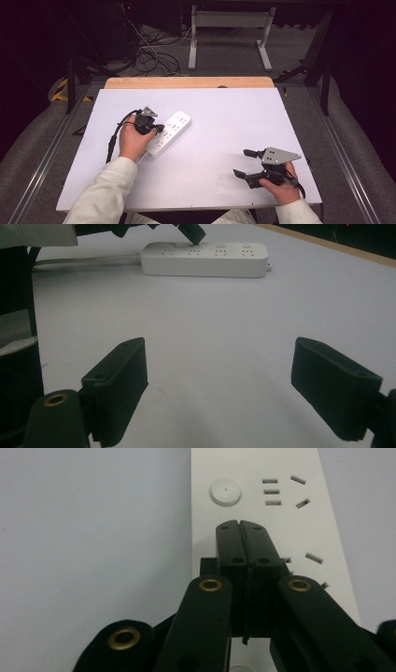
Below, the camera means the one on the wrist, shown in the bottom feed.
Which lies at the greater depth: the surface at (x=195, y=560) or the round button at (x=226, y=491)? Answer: The farther one is the round button at (x=226, y=491).
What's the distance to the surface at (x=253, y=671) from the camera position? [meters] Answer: The surface at (x=253, y=671) sits about 0.087 m away.
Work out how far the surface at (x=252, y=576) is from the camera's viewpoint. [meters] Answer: Depth: 0.080 m.
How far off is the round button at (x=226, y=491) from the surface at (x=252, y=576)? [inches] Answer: Somewhere around 2.5 in.
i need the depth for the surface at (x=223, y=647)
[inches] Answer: I'd say 2.2 in.
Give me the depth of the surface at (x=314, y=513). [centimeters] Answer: Approximately 12.5 cm.
